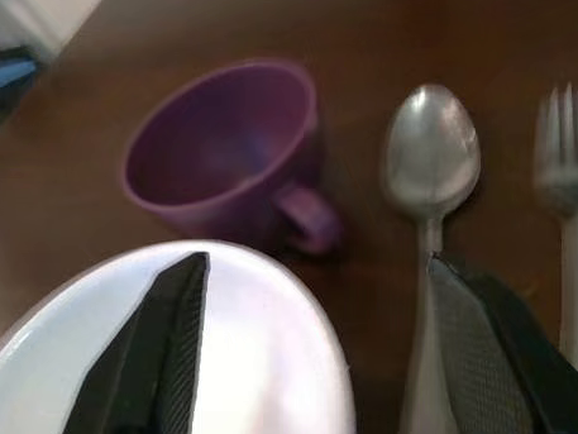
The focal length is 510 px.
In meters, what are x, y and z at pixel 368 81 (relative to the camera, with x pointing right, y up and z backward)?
(0.046, 0.079, -0.299)

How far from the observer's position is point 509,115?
0.793 ft

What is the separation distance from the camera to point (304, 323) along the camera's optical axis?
6.08 inches

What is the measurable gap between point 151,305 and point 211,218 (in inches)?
4.68

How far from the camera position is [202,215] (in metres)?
0.20

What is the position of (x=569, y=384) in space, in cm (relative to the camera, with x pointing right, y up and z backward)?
(3.8, -2.3, -7.2)

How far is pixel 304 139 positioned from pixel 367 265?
2.30 inches

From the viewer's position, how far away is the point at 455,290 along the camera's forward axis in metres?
0.09

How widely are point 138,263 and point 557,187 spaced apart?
0.547 feet

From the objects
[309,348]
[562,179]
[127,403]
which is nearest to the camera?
[127,403]

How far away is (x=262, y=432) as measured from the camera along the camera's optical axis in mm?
167

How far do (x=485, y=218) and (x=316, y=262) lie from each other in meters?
0.07

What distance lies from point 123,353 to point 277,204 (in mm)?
134

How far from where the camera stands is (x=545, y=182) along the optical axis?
21.1 centimetres

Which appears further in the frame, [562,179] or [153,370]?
[562,179]

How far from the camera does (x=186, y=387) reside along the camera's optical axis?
8.1cm

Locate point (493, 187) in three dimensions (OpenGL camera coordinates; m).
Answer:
(0.085, 0.012, -0.218)

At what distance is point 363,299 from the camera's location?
204 mm

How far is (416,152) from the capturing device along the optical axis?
237 millimetres

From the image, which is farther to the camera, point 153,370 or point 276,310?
point 276,310

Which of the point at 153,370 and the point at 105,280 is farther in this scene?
the point at 105,280

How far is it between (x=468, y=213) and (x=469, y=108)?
0.07m

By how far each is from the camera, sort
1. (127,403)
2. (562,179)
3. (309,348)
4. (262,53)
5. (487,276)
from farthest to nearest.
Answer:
(262,53), (562,179), (309,348), (487,276), (127,403)
